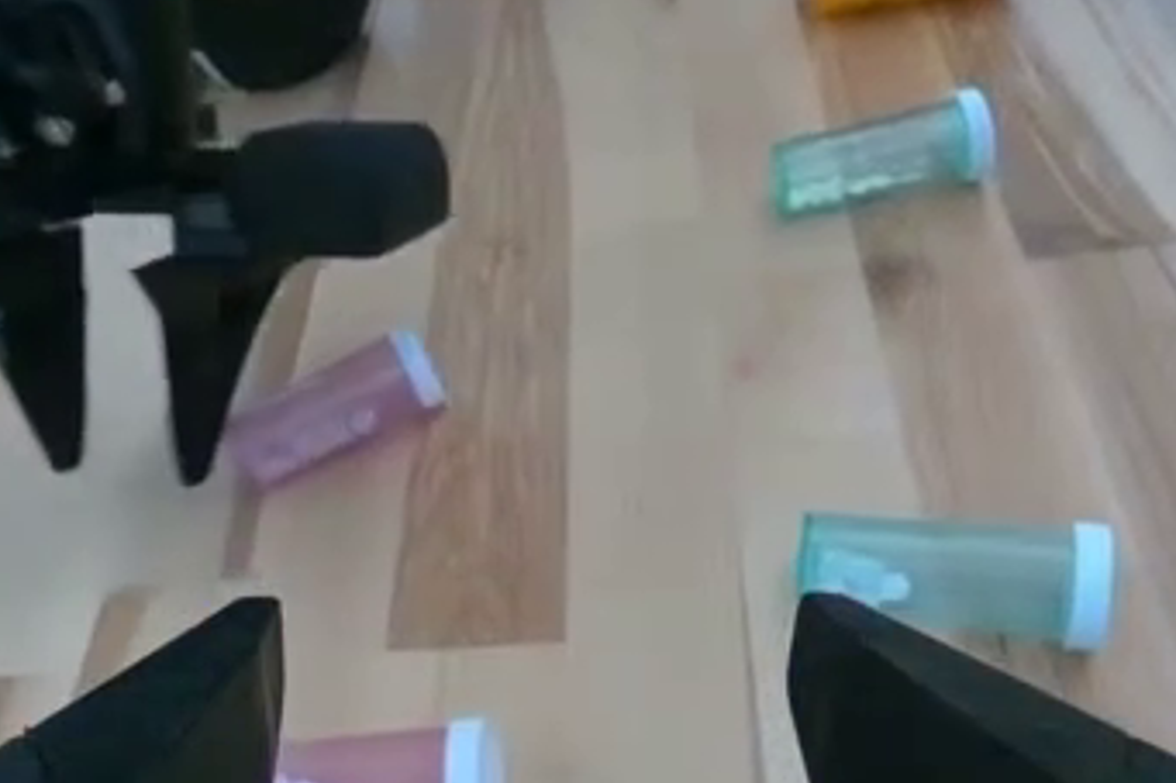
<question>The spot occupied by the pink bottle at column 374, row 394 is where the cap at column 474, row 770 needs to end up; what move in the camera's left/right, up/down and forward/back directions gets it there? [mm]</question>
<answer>left by 26, then up by 84, then forward by 94</answer>
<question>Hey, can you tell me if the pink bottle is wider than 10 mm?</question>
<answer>Yes</answer>
